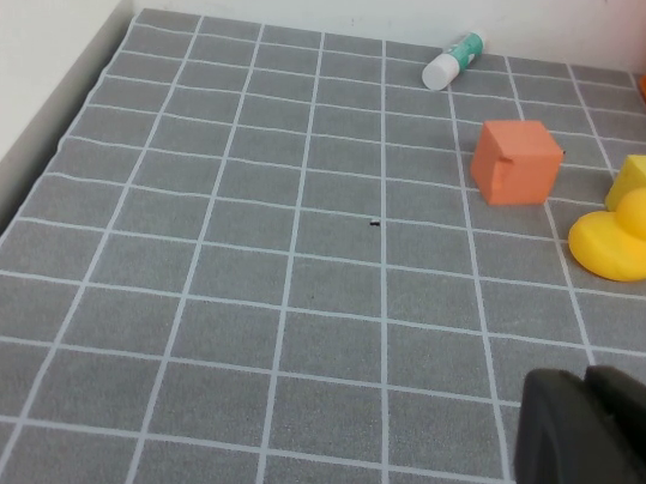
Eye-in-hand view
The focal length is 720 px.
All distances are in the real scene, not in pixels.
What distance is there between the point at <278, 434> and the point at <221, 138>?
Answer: 8.6 inches
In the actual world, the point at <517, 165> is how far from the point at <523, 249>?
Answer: 1.9 inches
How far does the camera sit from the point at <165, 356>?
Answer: 12.5 inches
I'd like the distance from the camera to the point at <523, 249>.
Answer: 15.8 inches
